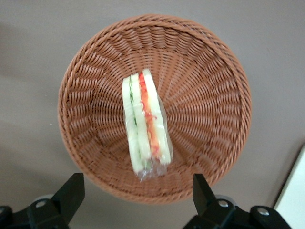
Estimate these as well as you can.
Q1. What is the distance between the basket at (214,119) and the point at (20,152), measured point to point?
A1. 36.8 centimeters

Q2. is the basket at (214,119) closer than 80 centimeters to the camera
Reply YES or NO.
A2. YES

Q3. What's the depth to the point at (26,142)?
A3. 34.6 centimeters

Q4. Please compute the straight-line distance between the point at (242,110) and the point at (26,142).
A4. 38.3 centimeters

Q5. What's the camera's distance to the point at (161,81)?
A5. 31.0 centimeters

